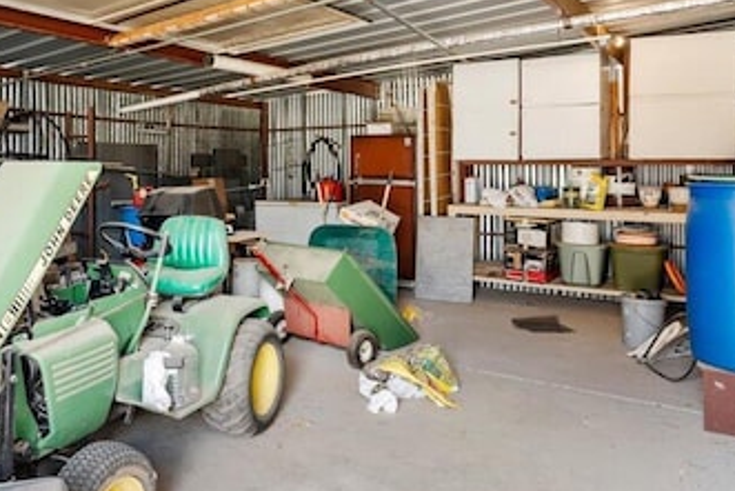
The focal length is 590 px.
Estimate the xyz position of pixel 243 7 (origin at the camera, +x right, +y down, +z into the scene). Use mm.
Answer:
(-939, -1782, 4211)

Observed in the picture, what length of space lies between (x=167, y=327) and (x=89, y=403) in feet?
2.36

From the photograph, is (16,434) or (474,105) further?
(474,105)

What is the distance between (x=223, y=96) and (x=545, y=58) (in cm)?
503

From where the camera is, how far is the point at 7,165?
239 cm

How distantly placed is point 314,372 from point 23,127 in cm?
498

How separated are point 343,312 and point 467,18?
2931mm

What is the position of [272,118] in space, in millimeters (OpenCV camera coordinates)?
(-1814, -2357, 10688)

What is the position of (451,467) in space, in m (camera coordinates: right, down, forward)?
(0.38, 1.11, 3.26)

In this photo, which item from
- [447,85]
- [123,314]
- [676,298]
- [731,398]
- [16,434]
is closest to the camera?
[16,434]

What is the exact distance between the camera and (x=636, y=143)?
6.47 metres

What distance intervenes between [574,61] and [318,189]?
10.8 ft

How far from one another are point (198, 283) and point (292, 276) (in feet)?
4.70

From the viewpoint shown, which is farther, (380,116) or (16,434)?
(380,116)

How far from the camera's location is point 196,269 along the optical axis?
3.46m

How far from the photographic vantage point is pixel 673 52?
619 cm

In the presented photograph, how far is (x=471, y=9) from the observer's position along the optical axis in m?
5.25

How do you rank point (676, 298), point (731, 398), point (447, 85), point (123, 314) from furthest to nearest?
point (447, 85) → point (676, 298) → point (731, 398) → point (123, 314)

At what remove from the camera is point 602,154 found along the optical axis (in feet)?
22.0

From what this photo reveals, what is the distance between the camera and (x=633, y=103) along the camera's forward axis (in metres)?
6.40

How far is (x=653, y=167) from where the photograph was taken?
748 centimetres

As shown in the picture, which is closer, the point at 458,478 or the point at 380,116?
the point at 458,478

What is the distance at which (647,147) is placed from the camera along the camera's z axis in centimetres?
643
